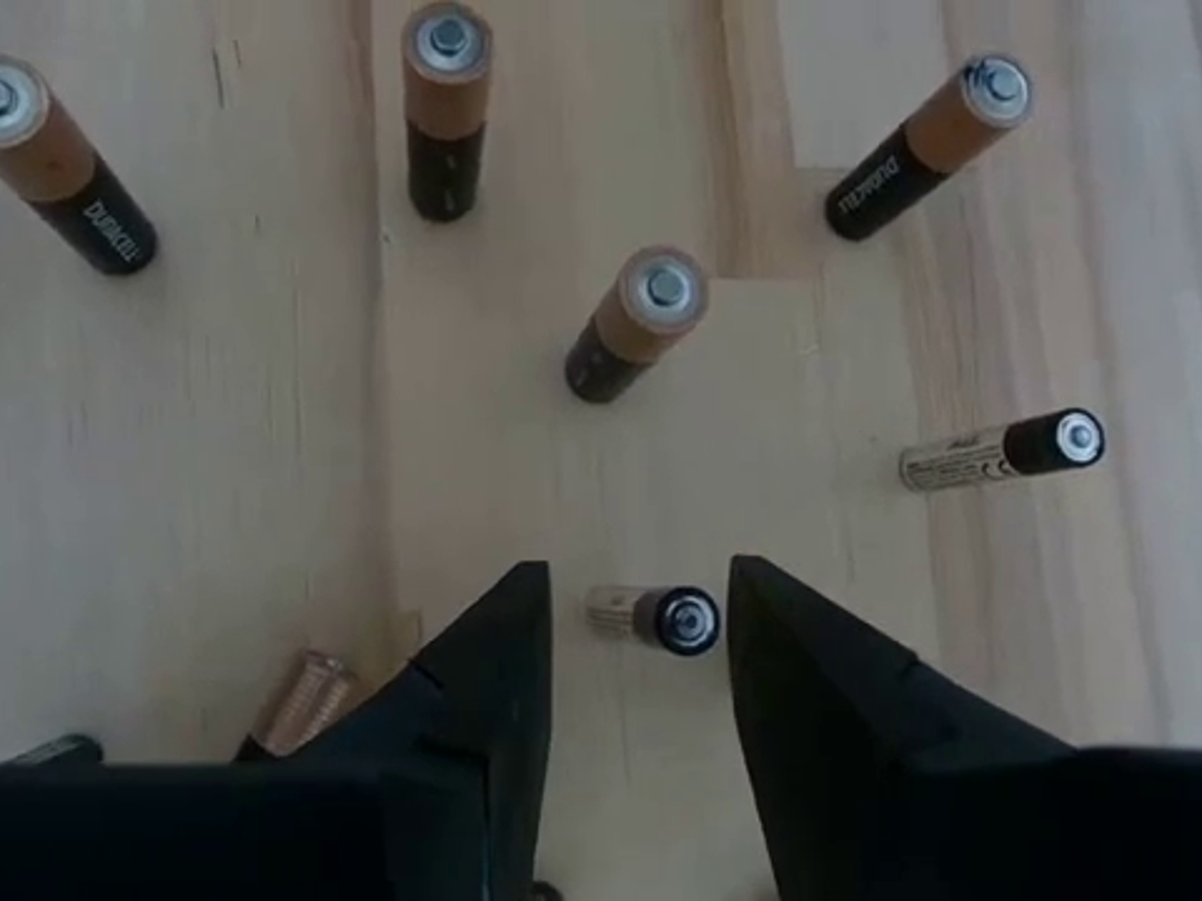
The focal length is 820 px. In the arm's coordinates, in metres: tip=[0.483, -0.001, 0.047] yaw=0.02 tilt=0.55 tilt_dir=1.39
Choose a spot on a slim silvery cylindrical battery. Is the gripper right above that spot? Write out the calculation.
Slim silvery cylindrical battery: pixel (1053, 441)
Going straight down, the gripper lands at: (567, 596)
Gap right in the picture ~ 0.077 m
Gap up in the picture ~ 0.024 m
Picture right, in the arm's axes = (cos(yaw), sin(yaw)) = (cos(0.02), sin(0.02)) = (1.000, 0.020)
Picture up, in the arm's axes = (-sin(yaw), cos(yaw)) = (-0.020, 1.000)
Move = gap right * picture right + gap up * picture up = 0.077 * (1.000, 0.020) + 0.024 * (-0.020, 1.000) = (0.077, 0.026) m
Target = tip + move = (0.483, -0.001) + (0.077, 0.026) = (0.560, 0.025) m
Length of the move = sqrt(0.077**2 + 0.026**2) = 0.081 m
Lined up (within 0.02 m)? 0.081 >= 0.02, so no
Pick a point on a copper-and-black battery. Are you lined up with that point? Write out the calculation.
Copper-and-black battery: pixel (434, 78)
Going straight down, the gripper lands at: (567, 596)
Gap right in the picture ~ -0.026 m
Gap up in the picture ~ 0.076 m
Picture right, in the arm's axes = (cos(yaw), sin(yaw)) = (cos(0.02), sin(0.02)) = (1.000, 0.020)
Picture up, in the arm's axes = (-sin(yaw), cos(yaw)) = (-0.020, 1.000)
Move = gap right * picture right + gap up * picture up = -0.026 * (1.000, 0.020) + 0.076 * (-0.020, 1.000) = (-0.028, 0.075) m
Target = tip + move = (0.483, -0.001) + (-0.028, 0.075) = (0.455, 0.074) m
Length of the move = sqrt((-0.028)**2 + 0.075**2) = 0.080 m
Lined up (within 0.02 m)? 0.080 >= 0.02, so no
